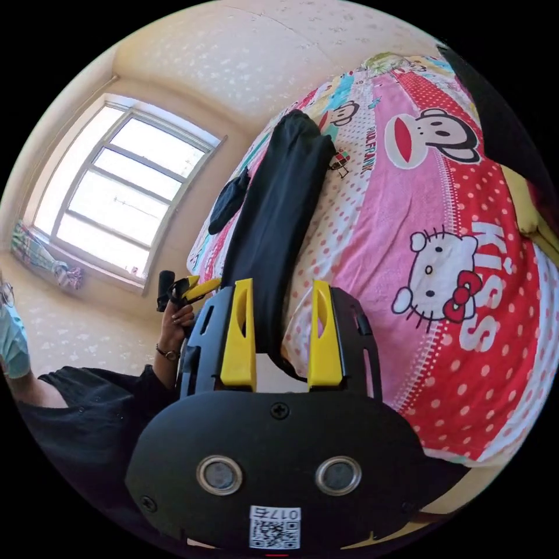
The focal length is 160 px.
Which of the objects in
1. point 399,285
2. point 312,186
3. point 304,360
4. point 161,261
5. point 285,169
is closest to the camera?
point 399,285

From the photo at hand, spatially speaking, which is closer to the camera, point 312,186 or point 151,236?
point 312,186

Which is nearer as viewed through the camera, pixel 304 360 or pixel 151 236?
pixel 304 360

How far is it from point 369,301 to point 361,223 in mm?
87

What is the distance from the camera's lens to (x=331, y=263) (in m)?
0.166

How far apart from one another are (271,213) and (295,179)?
0.079 m

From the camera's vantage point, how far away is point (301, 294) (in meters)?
0.183

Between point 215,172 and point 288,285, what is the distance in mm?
1604

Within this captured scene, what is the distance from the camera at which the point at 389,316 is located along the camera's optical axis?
0.339ft

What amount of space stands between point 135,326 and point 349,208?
62.81 inches

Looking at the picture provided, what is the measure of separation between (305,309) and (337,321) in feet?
0.287

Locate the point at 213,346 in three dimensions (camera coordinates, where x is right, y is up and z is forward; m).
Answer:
(-0.031, -0.029, 0.070)

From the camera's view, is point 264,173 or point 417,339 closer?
point 417,339

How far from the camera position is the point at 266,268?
24.0cm

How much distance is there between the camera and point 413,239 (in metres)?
0.104

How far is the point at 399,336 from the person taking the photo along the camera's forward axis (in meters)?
0.093

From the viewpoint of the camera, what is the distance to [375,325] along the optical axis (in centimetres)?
11.1

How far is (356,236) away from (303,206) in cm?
10.9

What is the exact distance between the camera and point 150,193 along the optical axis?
3.606 ft

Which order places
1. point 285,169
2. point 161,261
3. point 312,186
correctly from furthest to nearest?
point 161,261 > point 285,169 > point 312,186

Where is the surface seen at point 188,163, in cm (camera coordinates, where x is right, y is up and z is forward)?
(-95.0, 126.6, 124.8)

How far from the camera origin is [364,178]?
0.583 feet

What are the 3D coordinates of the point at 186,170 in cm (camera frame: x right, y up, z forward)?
(-96.3, 117.9, 125.8)
